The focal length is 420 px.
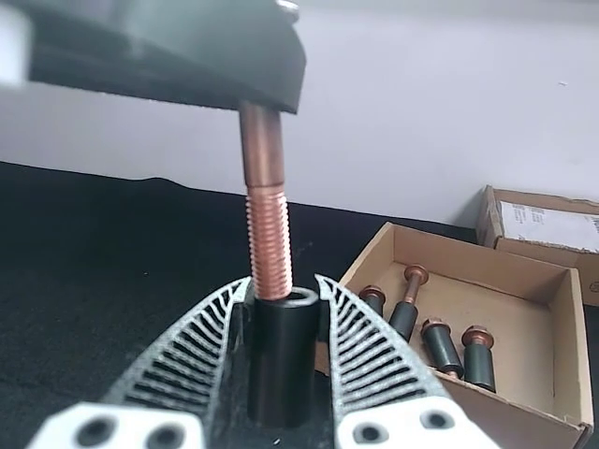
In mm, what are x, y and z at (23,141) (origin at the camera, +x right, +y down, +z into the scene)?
(-386, -110, 607)

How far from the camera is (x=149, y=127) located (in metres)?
0.541

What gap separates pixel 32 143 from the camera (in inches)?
23.83

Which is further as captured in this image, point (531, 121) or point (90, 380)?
point (531, 121)

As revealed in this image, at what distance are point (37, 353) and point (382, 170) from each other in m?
0.363

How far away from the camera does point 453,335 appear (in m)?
0.322

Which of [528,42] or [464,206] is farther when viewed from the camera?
[464,206]

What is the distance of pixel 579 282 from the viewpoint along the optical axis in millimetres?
316

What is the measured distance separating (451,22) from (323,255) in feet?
0.798

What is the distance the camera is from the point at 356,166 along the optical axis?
0.480 metres

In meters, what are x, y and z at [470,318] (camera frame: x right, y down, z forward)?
(0.139, 0.079, 0.338)

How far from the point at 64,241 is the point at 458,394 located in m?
0.420

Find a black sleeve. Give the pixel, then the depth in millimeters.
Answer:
(282, 360), 114 millimeters

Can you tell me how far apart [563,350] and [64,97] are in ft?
1.988

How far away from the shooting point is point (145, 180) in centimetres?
60.1

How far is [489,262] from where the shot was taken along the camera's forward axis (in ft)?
1.191

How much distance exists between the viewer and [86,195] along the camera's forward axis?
572 millimetres

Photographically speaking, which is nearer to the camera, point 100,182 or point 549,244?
point 549,244
